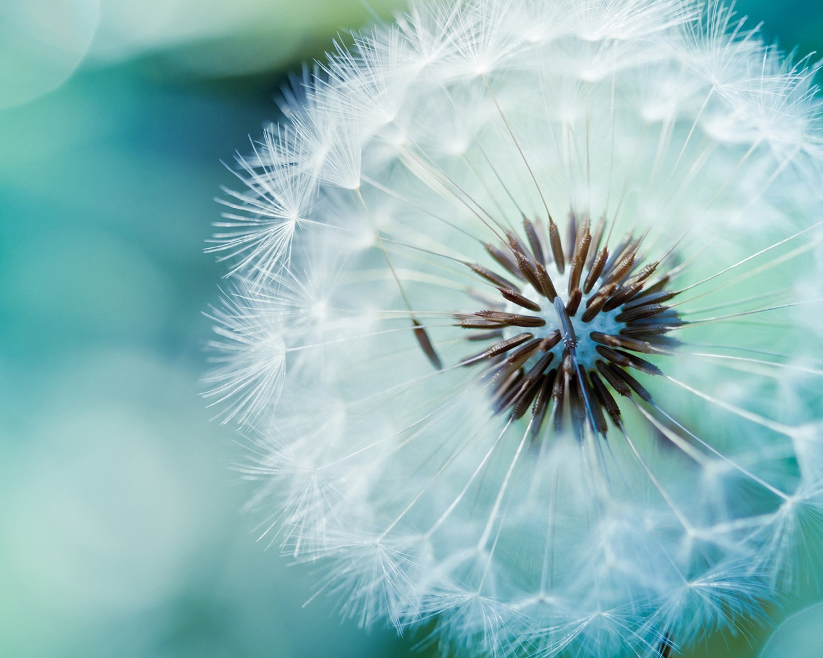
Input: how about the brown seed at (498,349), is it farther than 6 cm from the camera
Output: no
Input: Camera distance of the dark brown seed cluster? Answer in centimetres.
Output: about 3.7 cm
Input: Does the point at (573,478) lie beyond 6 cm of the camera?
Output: no
